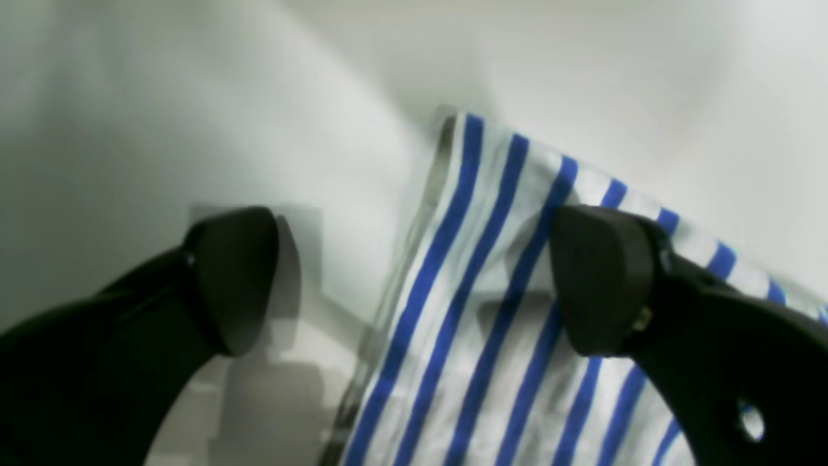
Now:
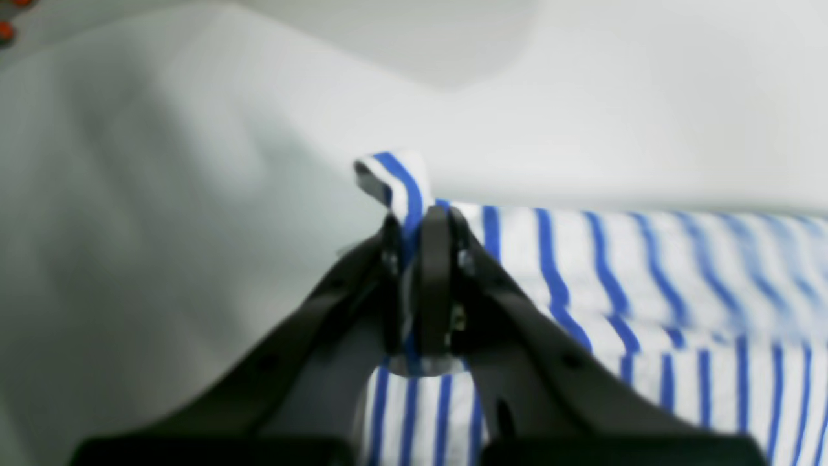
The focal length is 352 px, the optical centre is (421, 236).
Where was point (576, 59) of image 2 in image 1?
[705, 225]
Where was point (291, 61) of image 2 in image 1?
[244, 87]
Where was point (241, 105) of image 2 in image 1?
[144, 140]
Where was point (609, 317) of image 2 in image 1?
out of view
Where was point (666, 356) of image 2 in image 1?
out of view
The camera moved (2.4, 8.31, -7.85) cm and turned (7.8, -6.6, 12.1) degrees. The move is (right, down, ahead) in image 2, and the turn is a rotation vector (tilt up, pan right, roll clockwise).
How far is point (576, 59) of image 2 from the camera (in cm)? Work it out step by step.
Same point in image 1: (705, 225)
Lens distortion: small
With the camera's turn undone = (705, 225) rotated by (-7.8, 6.6, -12.1) degrees = (772, 204)
Disparity in x = 772 - 576 = 196 px
Pixels from centre = 772 - 421 = 351 px
Depth = (focal length × move right - pixels from centre × move ahead) / disparity = (352 × 2.4 - 351 × (-7.85)) / 196 = (844.8 - (-2755.35)) / 196 = 3600.15 / 196 = 18.4 cm
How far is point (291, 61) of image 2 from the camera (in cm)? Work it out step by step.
Same point in image 1: (244, 87)
Lens distortion: small
With the camera's turn undone = (244, 87) rotated by (-7.8, 6.6, -12.1) degrees = (278, 179)
Disparity in y = 179 - 61 = 118 px
Pixels from centre = 179 - 236 = -57 px
Depth = (focal length × move down - pixels from centre × move ahead) / disparity = (352 × 8.31 - (-57) × (-7.85)) / 118 = (2925.12 - 447.45) / 118 = 2477.67 / 118 = 21.0 cm
